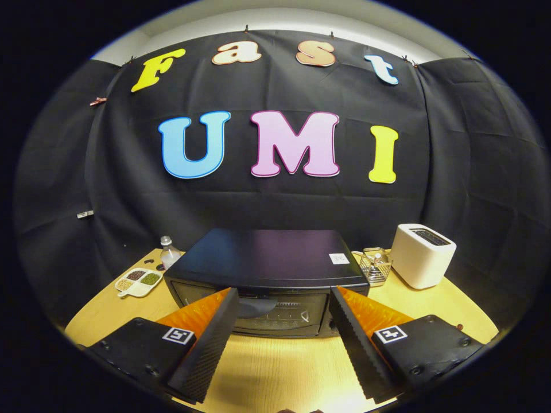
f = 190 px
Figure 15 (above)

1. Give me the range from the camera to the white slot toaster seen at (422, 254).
38.3 cm
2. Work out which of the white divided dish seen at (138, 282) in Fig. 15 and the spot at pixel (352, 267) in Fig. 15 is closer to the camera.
The spot at pixel (352, 267) in Fig. 15
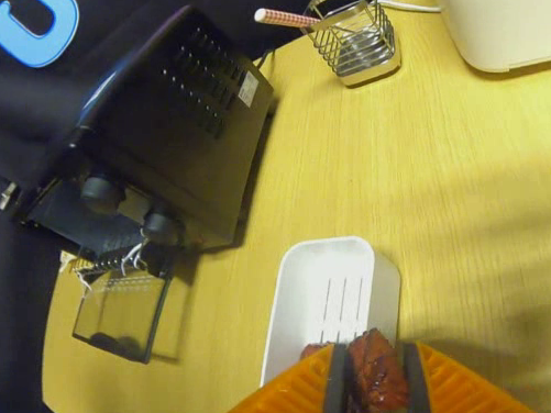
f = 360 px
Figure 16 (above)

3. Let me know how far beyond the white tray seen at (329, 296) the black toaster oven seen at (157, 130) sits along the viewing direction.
5.8 cm
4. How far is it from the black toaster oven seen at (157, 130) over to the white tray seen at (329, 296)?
20.8 cm
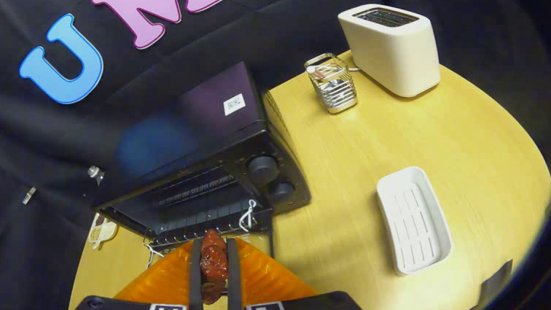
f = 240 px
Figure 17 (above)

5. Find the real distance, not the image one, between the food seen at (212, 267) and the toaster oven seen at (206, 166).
17.7 cm
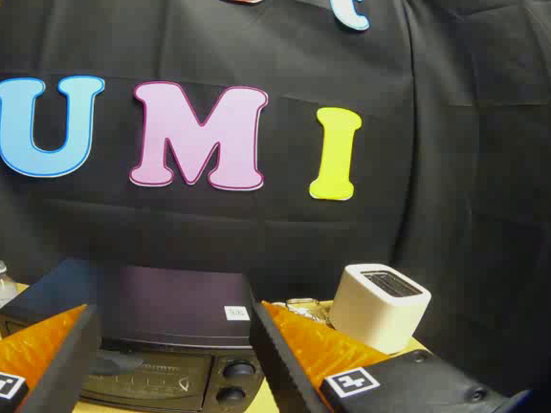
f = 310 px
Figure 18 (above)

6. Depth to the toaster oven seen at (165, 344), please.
28.9 cm
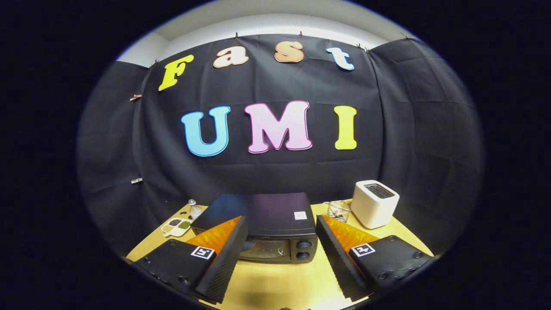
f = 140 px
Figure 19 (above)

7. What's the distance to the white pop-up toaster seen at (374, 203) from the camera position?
40.0 cm
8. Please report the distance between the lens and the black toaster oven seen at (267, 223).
30.2 cm
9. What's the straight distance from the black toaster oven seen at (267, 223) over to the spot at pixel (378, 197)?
39.4 cm
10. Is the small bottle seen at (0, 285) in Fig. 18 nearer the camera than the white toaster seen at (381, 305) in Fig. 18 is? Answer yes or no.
Yes
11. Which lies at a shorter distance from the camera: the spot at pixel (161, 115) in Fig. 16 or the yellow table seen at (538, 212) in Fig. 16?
The yellow table seen at (538, 212) in Fig. 16
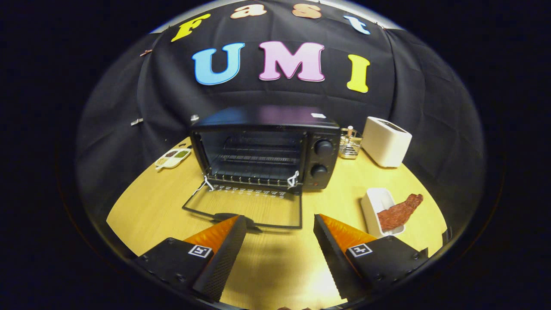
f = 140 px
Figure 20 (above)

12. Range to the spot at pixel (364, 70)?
57.4 cm
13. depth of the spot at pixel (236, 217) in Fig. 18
85.8 cm
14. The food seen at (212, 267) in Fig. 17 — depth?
10.3 cm
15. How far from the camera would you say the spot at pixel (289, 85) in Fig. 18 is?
85.9 cm
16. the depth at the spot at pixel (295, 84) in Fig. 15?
65.0 cm
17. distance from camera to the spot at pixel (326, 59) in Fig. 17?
49.6 cm
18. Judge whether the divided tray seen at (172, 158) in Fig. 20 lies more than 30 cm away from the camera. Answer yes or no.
Yes
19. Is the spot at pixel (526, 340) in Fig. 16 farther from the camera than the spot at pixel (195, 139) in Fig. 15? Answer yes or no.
No
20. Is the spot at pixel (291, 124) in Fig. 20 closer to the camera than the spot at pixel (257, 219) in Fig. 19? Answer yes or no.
Yes
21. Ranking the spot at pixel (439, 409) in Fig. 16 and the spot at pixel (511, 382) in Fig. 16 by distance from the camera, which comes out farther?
The spot at pixel (511, 382) in Fig. 16
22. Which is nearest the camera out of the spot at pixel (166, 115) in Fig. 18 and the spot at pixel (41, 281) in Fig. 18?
The spot at pixel (41, 281) in Fig. 18
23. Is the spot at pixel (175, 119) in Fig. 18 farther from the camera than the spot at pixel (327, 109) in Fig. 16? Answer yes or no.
Yes
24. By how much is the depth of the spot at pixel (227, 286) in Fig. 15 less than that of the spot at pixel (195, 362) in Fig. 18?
6.5 cm
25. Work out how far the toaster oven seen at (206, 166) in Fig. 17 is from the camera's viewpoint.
26.6 cm
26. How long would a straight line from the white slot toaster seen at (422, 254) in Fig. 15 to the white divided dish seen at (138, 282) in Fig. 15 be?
83.9 cm
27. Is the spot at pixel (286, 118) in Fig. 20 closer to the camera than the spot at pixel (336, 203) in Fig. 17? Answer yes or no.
Yes
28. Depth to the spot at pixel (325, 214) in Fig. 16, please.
30.5 cm
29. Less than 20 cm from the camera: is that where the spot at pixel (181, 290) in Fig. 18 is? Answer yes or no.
No
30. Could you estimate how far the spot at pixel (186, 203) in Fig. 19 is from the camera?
76.3 cm
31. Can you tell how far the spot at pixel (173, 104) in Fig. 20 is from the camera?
61.1 cm
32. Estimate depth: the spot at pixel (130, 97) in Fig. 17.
66.2 cm
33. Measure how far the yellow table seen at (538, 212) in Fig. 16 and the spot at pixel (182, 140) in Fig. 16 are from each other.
29.0 cm
